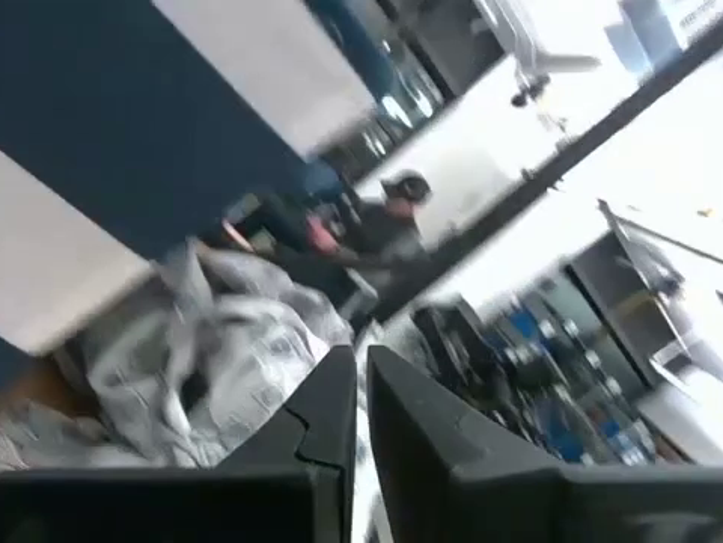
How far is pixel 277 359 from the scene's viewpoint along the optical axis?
11.20 inches

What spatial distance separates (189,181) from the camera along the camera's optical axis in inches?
6.23

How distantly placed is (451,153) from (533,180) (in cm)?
391.9

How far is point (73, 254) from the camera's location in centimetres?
16.4

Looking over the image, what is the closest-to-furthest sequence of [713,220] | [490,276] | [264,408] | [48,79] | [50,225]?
[48,79] → [50,225] → [264,408] → [713,220] → [490,276]

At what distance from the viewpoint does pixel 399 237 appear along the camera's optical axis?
8.800ft

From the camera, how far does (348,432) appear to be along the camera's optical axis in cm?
6.7

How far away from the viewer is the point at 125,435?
267 millimetres

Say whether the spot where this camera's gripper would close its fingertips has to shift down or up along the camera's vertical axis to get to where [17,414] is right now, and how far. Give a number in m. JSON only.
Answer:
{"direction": "down", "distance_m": 0.060}

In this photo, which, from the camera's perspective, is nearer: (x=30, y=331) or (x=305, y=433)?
(x=305, y=433)

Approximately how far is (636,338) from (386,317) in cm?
433.6

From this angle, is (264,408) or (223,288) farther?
(223,288)

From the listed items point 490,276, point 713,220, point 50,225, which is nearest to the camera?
point 50,225

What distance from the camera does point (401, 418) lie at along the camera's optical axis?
0.077m

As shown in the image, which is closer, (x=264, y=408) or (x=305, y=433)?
(x=305, y=433)

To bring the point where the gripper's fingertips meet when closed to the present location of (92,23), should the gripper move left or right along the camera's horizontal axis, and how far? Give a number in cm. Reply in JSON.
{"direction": "left", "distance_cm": 7.4}

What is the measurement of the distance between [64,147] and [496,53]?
4.812 metres

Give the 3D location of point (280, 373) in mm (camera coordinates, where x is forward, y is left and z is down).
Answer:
(279, 47, 59)

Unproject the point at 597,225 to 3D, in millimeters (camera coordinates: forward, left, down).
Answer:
(4328, -2000, -391)

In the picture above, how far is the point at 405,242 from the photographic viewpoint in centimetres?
267.5

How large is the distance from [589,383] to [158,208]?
494.3 cm

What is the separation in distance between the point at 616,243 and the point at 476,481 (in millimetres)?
4787

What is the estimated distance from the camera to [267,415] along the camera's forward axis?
26.3cm

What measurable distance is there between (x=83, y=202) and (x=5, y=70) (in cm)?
4.3

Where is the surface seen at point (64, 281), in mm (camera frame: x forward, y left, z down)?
(170, 109, 4)

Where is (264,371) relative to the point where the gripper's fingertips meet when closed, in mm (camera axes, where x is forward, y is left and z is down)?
(165, 57, 37)

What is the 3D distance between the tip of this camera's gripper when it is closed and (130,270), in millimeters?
107
